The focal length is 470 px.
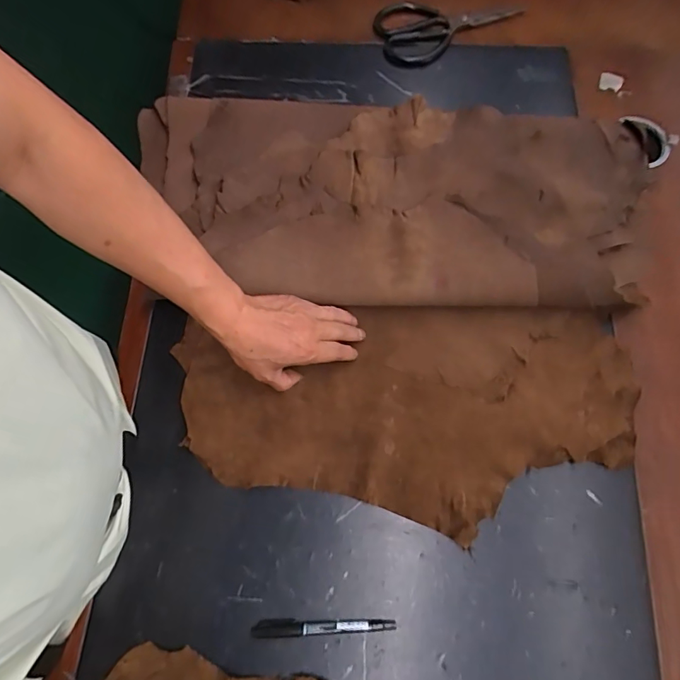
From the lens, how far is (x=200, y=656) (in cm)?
45.8

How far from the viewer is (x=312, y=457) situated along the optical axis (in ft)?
1.708

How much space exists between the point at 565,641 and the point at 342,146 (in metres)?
0.614

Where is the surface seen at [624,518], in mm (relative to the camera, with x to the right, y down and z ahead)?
(314, 198, 518)

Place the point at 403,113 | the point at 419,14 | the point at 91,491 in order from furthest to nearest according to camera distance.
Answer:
1. the point at 419,14
2. the point at 403,113
3. the point at 91,491

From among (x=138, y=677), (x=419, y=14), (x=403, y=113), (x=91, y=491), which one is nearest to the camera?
(x=91, y=491)

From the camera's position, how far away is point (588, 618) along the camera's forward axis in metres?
0.482

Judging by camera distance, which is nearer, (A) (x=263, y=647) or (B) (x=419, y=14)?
(A) (x=263, y=647)

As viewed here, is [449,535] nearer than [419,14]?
Yes

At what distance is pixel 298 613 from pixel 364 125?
22.80 inches

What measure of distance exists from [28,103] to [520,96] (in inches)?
30.07

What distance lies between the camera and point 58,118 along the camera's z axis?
0.326 meters

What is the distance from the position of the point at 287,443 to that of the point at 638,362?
0.445 meters

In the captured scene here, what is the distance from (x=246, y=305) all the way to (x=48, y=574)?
26.5 centimetres

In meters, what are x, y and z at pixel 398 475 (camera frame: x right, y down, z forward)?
(0.065, 0.151, 0.521)

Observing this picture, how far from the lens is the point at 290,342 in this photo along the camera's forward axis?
0.475 m

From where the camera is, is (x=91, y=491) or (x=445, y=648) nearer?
(x=91, y=491)

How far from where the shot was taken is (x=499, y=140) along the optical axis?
0.628 metres

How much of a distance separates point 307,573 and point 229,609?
0.085m

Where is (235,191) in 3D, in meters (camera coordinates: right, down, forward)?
(-0.127, -0.181, 0.577)

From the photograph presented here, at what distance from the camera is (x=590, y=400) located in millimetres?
557

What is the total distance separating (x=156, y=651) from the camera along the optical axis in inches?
18.16

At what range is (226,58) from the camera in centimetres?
72.5
